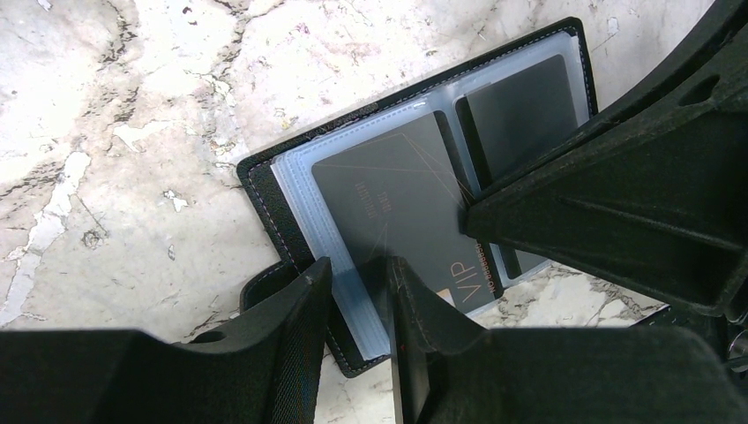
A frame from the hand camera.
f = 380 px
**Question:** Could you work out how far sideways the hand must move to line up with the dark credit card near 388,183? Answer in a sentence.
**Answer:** The off-center distance of the dark credit card near 388,183 from the gripper centerline is 1.2 centimetres to the right.

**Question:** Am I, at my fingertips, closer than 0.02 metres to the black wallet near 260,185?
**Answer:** no

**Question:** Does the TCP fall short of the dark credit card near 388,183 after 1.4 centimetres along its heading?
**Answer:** yes

